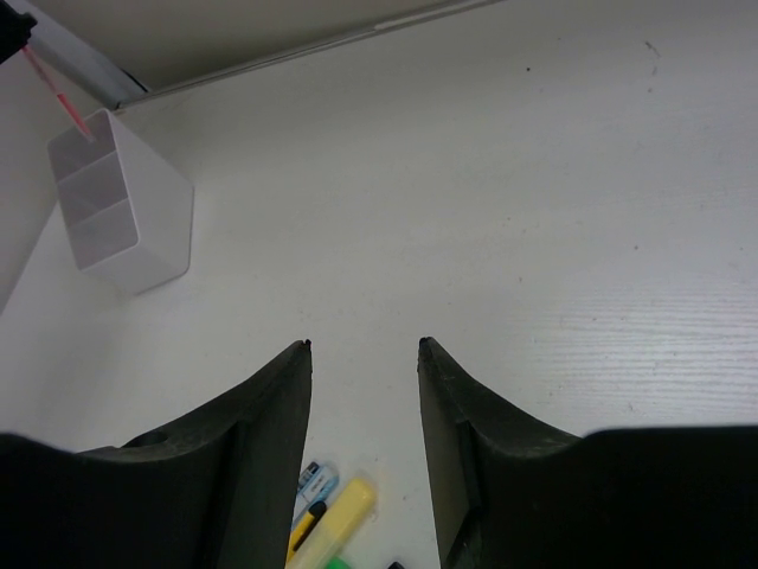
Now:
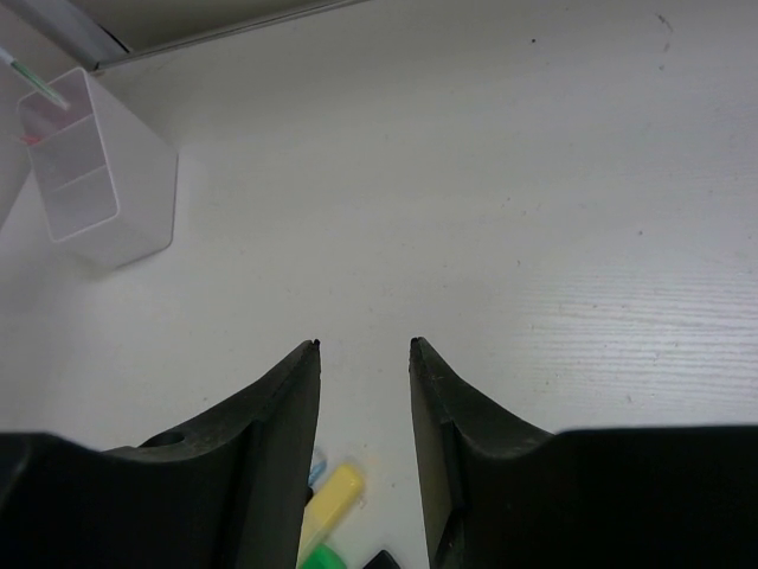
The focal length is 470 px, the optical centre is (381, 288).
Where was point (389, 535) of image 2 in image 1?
[401, 547]
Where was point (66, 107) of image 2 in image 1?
[94, 144]
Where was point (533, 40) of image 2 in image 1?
[528, 69]
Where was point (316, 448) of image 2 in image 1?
[329, 462]
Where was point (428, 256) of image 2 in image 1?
[433, 275]
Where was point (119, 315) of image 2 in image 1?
[138, 340]
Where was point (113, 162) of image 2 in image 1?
[134, 195]
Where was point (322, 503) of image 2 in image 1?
[335, 516]
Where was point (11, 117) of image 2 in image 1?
[38, 156]
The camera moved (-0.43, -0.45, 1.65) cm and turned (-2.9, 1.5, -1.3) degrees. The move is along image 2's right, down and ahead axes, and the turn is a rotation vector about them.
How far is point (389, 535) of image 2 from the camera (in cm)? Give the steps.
In image 1: (401, 547)
Lens distortion: small
Corrected for the turn = (401, 547) rotated by (2.9, -1.5, 1.3) degrees = (383, 517)
Shift in y = 517 - 535 = -18 px
Pixels from centre = 517 - 288 = 229 px
Depth = (focal length * move down - pixels from centre * move ahead) / shift = (470 * (-0.45) - 229 * 1.65) / (-18) = (-211.5 - 377.85) / (-18) = -589.35 / (-18) = 32.7 cm
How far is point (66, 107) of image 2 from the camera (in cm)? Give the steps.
In image 1: (94, 144)
Lens distortion: small
Corrected for the turn = (94, 144) rotated by (2.9, -1.5, 1.3) degrees = (75, 108)
Shift in x = 75 - 66 = 9 px, too small to triangulate
Estimated depth: about 49.4 cm
